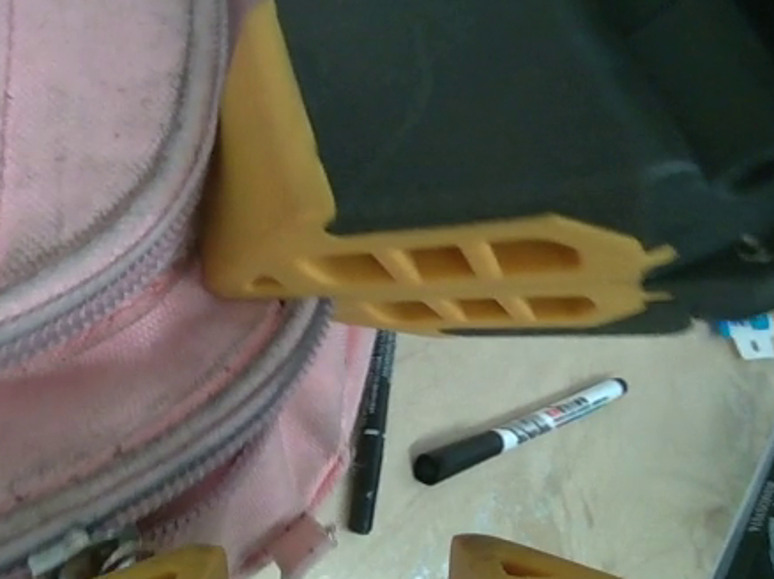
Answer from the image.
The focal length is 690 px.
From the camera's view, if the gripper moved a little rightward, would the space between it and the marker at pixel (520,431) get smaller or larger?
Smaller.

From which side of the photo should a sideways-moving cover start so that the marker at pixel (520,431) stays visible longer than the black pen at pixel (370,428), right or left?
Left.

